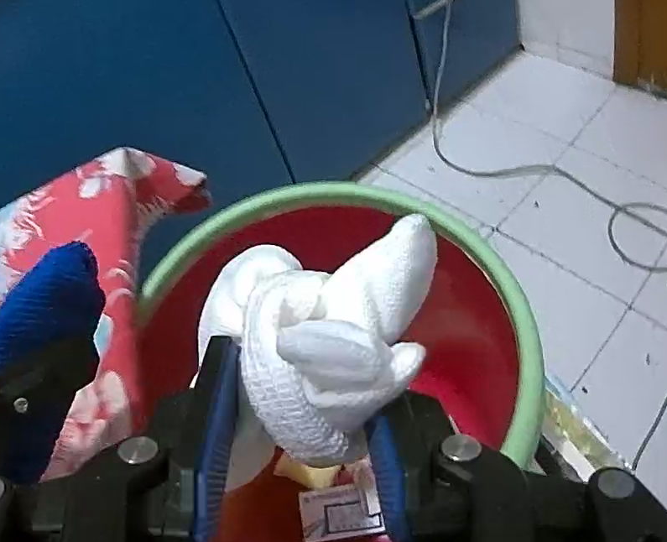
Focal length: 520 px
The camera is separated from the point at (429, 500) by seven centimetres.
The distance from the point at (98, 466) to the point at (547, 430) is forty-four centimetres.
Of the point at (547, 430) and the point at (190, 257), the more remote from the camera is the point at (547, 430).
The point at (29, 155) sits sixty-three centimetres from the camera.
